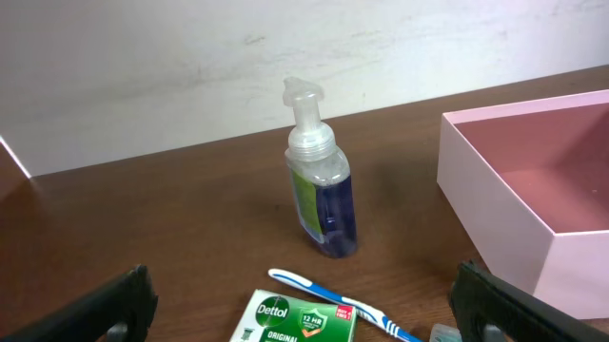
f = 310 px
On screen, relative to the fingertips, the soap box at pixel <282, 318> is lower.
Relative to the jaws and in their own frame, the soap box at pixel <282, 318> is 1.7 cm left, 13.2 cm down and 9.1 cm forward.
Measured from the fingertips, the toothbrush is 18.0 cm away.
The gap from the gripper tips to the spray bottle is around 17.1 cm.
